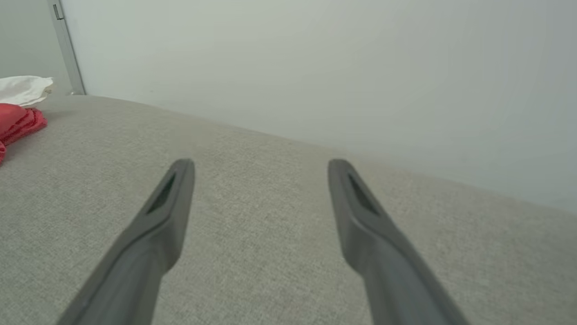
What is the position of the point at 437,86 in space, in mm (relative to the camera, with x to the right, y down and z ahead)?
(208, -107, 491)

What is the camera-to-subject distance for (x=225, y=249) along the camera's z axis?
9.27 inches

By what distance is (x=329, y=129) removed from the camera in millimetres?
594

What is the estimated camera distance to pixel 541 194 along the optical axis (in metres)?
0.489

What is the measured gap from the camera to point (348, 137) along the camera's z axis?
1.919ft

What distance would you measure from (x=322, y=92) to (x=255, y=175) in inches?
11.48

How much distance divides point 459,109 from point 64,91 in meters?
0.923

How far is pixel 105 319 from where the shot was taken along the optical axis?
6.0 centimetres

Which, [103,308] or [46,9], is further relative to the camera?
[46,9]

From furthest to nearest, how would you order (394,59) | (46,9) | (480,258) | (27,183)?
1. (46,9)
2. (394,59)
3. (27,183)
4. (480,258)

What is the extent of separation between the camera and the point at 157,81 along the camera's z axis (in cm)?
74.4

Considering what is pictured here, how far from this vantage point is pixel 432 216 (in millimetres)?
289

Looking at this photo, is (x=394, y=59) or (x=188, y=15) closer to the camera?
(x=394, y=59)

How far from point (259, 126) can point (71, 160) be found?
376 mm

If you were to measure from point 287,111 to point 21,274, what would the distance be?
0.477 meters

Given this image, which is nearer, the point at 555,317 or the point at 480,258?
the point at 555,317

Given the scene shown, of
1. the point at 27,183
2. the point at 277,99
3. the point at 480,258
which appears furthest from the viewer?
the point at 277,99

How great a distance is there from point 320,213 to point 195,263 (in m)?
0.108

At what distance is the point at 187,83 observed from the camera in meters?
0.704

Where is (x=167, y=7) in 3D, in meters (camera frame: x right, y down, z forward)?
(-0.241, -0.309, 0.642)

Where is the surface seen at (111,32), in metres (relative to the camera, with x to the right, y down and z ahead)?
(-0.417, -0.308, 0.747)

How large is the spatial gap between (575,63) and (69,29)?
102.0cm

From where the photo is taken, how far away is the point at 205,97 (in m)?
0.698
